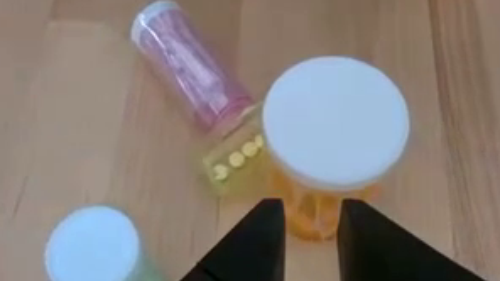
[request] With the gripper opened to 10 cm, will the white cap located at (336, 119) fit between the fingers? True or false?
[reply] True
